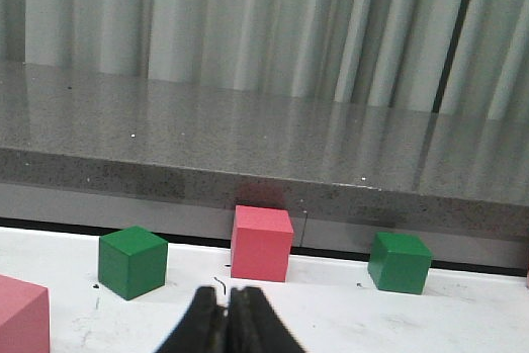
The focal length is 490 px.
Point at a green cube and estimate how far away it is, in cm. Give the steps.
Pixel: (134, 254)
Edge pixels: (133, 227), (133, 297)
Apparent span = 297 - 227 = 70 px
Physical span ~ 7.0 cm
Distance = focal length * physical span / apparent span = 490 * 7.0 / 70 = 49.0 cm
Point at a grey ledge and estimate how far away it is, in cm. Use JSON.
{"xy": [14, 140], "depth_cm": 57.2}
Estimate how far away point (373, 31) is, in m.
1.14
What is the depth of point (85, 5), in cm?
110.9
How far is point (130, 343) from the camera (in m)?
0.41
